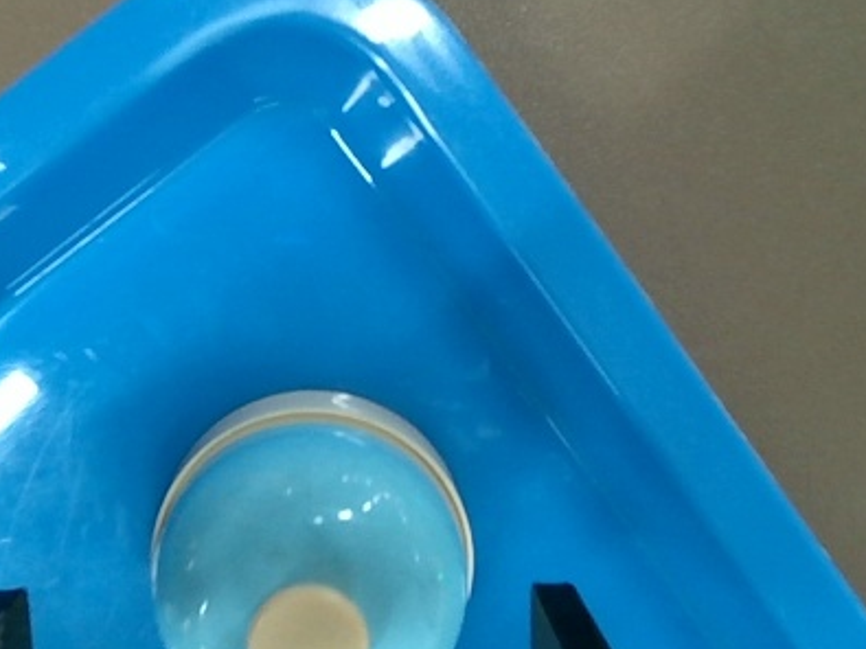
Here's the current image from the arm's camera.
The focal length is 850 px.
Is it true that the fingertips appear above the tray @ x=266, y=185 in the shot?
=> No.
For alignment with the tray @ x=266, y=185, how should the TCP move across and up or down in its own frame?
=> 3 millimetres left; 80 millimetres up.
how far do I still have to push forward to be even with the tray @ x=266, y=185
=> Approximately 15 millimetres.
